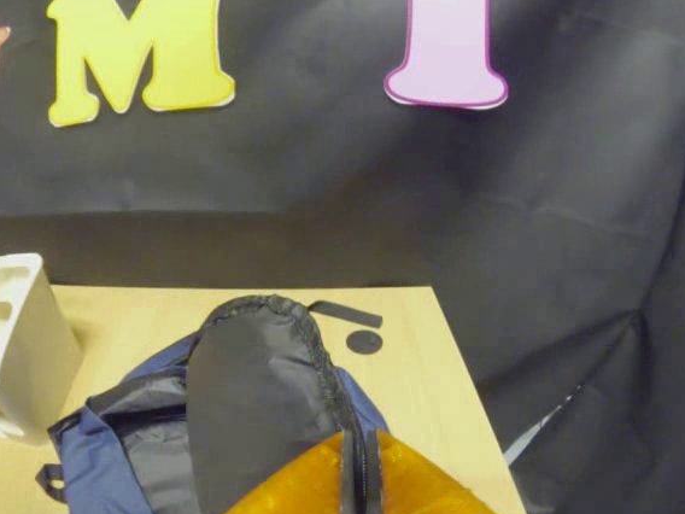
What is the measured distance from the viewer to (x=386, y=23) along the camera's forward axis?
1.433ft

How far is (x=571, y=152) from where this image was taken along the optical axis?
0.50 m

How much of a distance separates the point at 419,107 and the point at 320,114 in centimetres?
13.3

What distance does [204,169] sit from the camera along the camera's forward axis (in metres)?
0.57

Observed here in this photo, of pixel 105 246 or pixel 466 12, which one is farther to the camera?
pixel 105 246

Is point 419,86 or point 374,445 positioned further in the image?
point 419,86

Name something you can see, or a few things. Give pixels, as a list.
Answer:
- bookshelf (7, 344)

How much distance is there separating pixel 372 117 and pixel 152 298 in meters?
0.52

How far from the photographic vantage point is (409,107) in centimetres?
50.0

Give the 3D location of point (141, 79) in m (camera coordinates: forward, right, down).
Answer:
(0.496, -0.305, -0.316)

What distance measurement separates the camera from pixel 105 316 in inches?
24.87

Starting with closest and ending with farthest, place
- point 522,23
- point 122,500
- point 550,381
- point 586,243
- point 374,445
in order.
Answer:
point 374,445 < point 122,500 < point 522,23 < point 586,243 < point 550,381

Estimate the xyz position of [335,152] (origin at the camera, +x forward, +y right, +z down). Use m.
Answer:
(0.546, -0.010, -0.168)

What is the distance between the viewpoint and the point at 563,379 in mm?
680

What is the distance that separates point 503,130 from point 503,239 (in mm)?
195

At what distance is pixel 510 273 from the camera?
24.30 inches

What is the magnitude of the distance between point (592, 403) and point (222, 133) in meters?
0.87

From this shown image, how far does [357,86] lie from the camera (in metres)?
0.49
